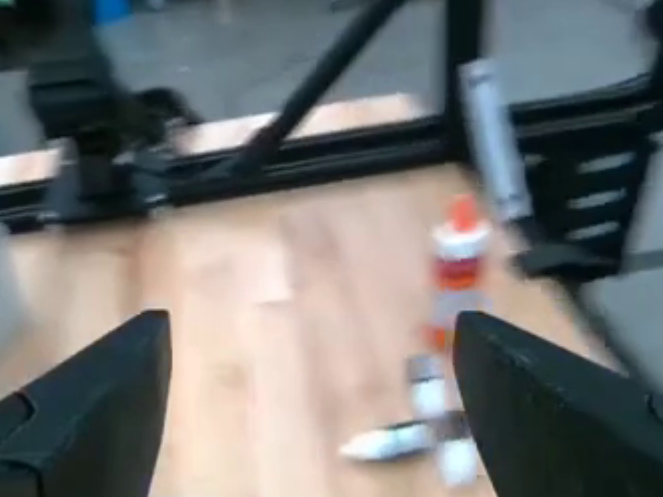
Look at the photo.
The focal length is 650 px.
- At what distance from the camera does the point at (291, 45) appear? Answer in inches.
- 135.3 inches
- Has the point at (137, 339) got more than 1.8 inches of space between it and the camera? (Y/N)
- Y
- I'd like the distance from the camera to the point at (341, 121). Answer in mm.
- 780 millimetres
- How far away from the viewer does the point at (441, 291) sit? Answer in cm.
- 43.9 centimetres
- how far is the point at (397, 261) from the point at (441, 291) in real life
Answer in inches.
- 5.0 inches
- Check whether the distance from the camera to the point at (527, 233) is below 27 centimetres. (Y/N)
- N
